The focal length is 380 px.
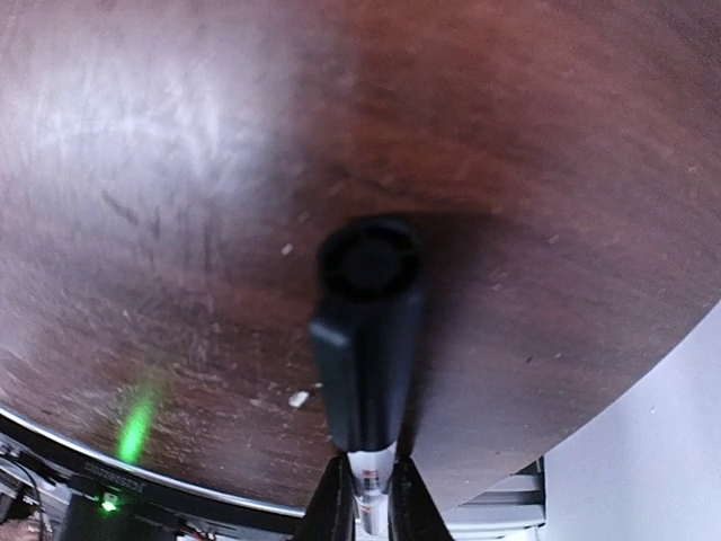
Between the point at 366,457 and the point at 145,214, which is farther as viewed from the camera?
the point at 366,457

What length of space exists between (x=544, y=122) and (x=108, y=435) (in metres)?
0.153

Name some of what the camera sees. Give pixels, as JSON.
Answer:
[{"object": "marker", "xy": [363, 349]}]

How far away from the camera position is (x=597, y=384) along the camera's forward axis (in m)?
0.066

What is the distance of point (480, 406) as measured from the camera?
0.233ft

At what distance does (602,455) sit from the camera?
0.131m

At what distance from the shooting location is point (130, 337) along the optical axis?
0.063 meters

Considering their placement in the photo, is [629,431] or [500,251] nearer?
[500,251]

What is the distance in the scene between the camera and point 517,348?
0.191ft

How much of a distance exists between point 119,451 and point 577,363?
0.519 feet

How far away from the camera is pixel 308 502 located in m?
0.130

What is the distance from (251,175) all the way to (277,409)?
5.4 centimetres

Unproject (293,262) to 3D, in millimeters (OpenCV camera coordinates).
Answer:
(-9, -1, 49)

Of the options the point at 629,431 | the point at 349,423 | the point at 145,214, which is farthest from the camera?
the point at 629,431

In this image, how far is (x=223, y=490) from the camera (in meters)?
0.133

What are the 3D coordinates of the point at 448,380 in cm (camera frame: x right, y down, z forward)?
(1.5, 2.0, 6.5)

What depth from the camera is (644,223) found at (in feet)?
0.134

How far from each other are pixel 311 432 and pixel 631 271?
0.239 ft
